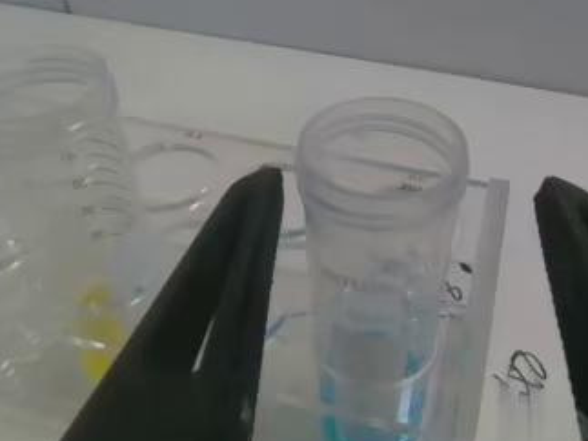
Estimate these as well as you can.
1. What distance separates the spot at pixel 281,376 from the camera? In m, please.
0.199
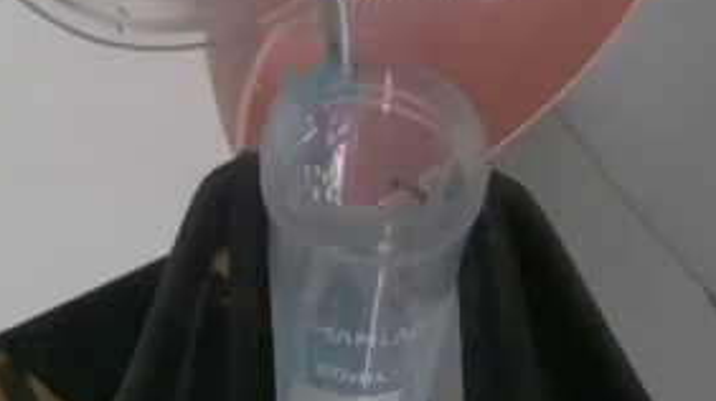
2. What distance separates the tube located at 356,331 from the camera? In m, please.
0.118
